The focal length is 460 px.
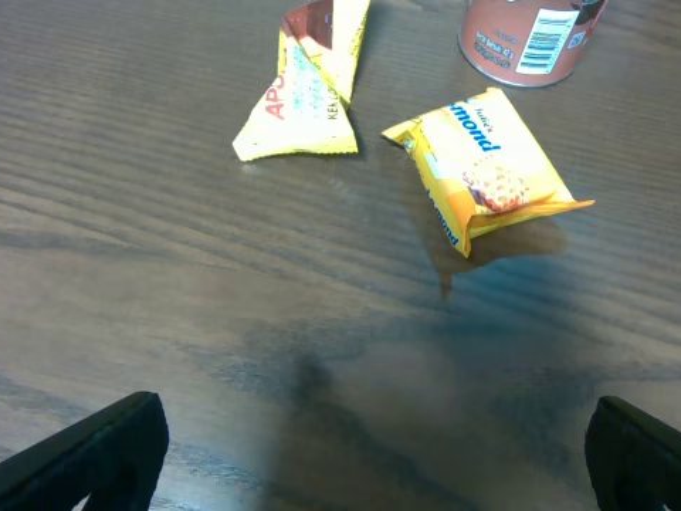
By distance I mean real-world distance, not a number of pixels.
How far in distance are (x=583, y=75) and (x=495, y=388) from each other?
0.18 meters

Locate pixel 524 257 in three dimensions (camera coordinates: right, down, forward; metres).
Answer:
(0.080, 0.001, 0.195)

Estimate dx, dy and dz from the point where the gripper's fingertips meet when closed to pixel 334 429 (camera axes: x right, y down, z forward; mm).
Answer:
(-8, 29, 73)

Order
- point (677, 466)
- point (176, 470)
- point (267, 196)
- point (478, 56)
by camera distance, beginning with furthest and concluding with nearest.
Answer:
1. point (478, 56)
2. point (267, 196)
3. point (176, 470)
4. point (677, 466)

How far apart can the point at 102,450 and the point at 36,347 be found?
132mm

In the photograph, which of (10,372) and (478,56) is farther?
(478,56)

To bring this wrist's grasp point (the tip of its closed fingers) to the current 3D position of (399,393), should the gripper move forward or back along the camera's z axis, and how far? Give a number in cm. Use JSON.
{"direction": "forward", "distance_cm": 7.8}

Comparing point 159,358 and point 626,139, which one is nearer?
point 159,358

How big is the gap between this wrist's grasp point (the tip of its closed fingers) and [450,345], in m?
0.09

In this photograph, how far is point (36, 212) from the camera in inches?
8.32

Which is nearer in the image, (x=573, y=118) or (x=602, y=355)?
(x=602, y=355)

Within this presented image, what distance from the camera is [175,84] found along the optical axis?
0.24 metres

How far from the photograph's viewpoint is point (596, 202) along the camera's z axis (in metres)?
0.21

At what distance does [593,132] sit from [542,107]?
1.13 inches

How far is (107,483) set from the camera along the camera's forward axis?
0.268ft

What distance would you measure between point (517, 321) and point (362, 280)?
6.6 centimetres

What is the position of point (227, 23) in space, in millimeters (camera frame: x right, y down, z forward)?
(-62, -129, 260)

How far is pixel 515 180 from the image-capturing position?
0.602 ft

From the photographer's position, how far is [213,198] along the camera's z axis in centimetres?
21.2

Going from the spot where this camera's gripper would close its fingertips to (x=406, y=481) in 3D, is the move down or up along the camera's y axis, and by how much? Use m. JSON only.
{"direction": "down", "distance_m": 0.045}

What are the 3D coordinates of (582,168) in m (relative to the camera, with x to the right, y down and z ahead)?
(0.117, -0.042, 0.214)

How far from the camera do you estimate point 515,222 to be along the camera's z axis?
198 millimetres

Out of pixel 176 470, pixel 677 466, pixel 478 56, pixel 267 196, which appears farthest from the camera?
pixel 478 56

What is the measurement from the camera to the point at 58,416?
0.568ft

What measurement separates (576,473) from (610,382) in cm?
3.8

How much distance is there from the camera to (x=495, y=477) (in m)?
0.16

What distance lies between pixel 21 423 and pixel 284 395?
9.4 centimetres
